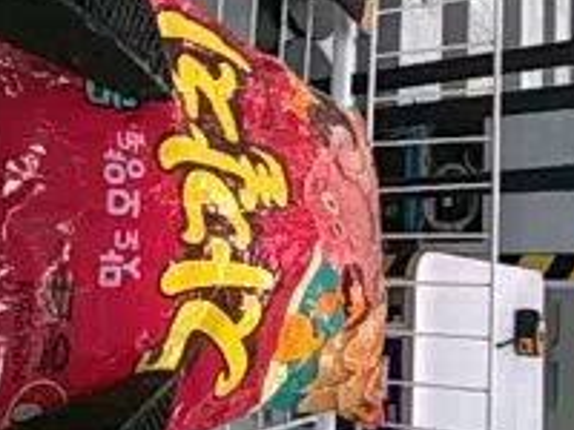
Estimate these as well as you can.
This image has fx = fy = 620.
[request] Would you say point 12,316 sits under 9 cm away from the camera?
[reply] no
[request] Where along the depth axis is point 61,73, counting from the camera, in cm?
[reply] approx. 17.8 cm
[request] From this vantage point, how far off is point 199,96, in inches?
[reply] approx. 8.2 in
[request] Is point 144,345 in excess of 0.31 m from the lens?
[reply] no
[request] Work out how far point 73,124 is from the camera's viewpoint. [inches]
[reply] approx. 7.0 in
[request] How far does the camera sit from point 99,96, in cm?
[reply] approx. 18.2 cm
